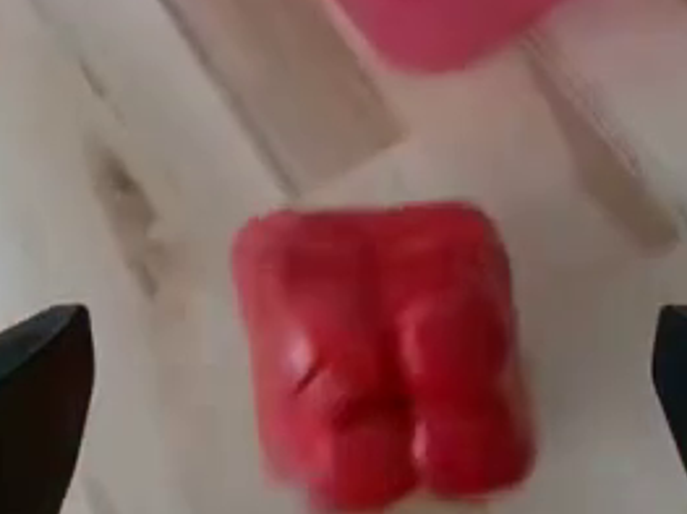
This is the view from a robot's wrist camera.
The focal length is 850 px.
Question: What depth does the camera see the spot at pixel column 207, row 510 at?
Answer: Looks like 8.5 in.

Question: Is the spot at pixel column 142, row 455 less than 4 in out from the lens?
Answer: No

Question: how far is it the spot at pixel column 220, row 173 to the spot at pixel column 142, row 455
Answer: approx 3.2 in

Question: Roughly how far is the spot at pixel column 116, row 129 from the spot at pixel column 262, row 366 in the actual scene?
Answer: Straight line: 5.1 in.

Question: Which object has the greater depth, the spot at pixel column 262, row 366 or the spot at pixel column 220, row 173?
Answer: That would be the spot at pixel column 220, row 173.

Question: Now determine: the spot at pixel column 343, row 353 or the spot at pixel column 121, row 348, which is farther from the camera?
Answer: I'd go with the spot at pixel column 121, row 348.

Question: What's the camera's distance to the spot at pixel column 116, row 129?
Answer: 10.2 in or so.

